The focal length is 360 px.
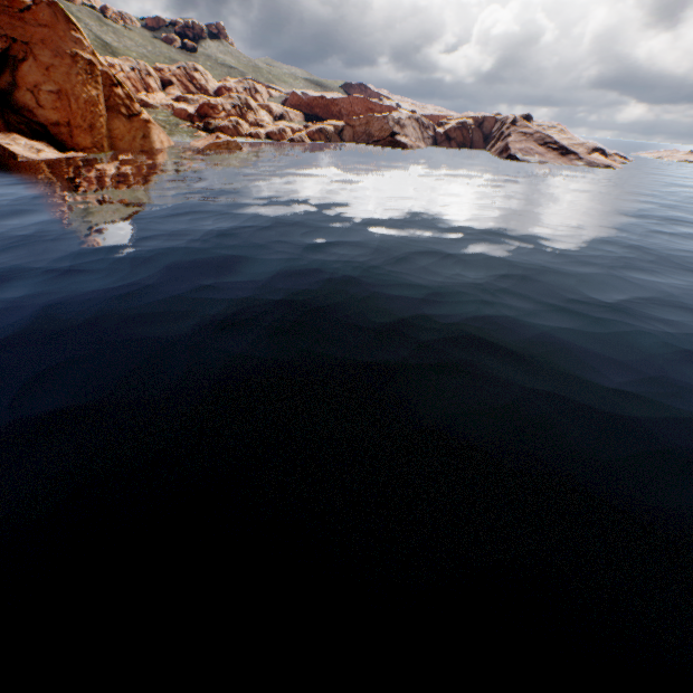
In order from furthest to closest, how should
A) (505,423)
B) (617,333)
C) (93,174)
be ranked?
(93,174), (617,333), (505,423)

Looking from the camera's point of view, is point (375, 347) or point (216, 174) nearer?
point (375, 347)

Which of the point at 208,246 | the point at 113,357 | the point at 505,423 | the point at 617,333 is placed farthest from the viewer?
the point at 208,246

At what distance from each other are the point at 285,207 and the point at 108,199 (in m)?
16.3

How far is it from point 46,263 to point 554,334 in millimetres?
28309

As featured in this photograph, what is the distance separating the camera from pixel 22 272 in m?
19.8

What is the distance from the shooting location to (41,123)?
52.5 metres

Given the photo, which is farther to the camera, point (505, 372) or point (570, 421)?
point (505, 372)

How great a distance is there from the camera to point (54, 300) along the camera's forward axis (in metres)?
17.4

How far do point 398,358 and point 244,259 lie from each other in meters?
13.5

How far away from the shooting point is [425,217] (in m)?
35.6

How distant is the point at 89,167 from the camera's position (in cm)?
4643

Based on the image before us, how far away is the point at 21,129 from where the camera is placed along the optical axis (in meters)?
50.8

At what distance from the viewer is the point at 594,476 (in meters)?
10.7

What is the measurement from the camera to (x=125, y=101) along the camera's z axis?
5883cm

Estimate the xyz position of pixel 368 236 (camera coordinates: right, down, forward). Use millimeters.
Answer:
(1786, -9041, 29159)

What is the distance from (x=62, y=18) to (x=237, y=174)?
34.8 meters

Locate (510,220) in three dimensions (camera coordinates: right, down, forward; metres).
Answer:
(17.01, -13.09, 36.77)

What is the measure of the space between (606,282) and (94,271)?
32.2 m

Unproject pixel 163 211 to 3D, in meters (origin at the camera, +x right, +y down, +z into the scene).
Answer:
(-15.97, -11.80, 31.31)

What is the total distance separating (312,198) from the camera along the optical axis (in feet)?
129

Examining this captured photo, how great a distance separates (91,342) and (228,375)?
626 centimetres

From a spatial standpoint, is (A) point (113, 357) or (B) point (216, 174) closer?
(A) point (113, 357)
